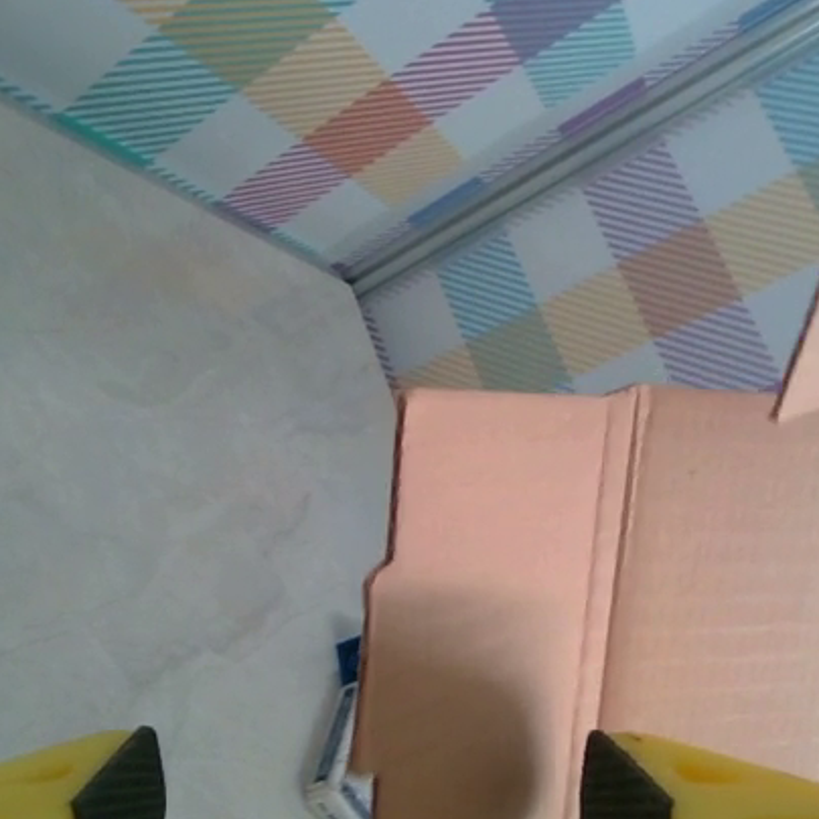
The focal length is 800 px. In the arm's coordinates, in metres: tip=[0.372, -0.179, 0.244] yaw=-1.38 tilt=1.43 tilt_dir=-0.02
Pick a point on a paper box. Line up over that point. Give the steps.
Paper box: at (631, 560)
Going straight down, the gripper lands at: (365, 776)
Gap right in the picture ≈ 0.013 m
Gap up in the picture ≈ 0.026 m
Picture right, in the arm's axes = (cos(yaw), sin(yaw)) = (cos(-1.38), sin(-1.38)) = (0.190, -0.982)
Picture up, in the arm's axes = (-sin(yaw), cos(yaw)) = (0.982, 0.190)
Move = gap right × picture right + gap up × picture up = 0.013 × (0.190, -0.982) + 0.026 × (0.982, 0.190) = (0.028, -0.008) m
New position = tip + move = (0.372, -0.179) + (0.028, -0.008) = (0.400, -0.187) m
Distance to move = √(0.028² + (-0.008)²) = 0.029 m
Lined up already (within 0.02 m)? 0.029 ≥ 0.02, so no
